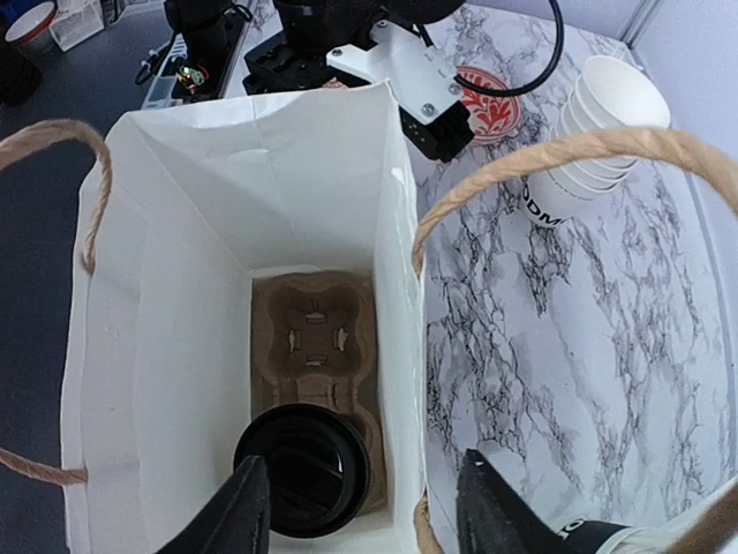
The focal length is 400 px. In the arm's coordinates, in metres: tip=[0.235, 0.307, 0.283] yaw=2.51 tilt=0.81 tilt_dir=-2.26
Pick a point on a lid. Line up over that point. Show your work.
Lid: at (316, 456)
Where the gripper would land: (348, 441)
Offset right in the image ~ -0.020 m
Offset up in the image ~ -0.010 m
Image right, in the arm's axes = (cos(yaw), sin(yaw)) = (cos(2.51), sin(2.51)) = (-0.807, 0.590)
Image up, in the arm's axes = (-sin(yaw), cos(yaw)) = (-0.590, -0.807)
Move = offset right * image right + offset up * image up = -0.020 * (-0.807, 0.590) + (-0.010) * (-0.590, -0.807) = (0.022, -0.004) m
New position = tip + move = (0.235, 0.307) + (0.022, -0.004) = (0.257, 0.303) m
Length of the move = sqrt(0.022**2 + (-0.004)**2) = 0.022 m
Already lined up (within 0.02 m)? 0.022 >= 0.02, so no
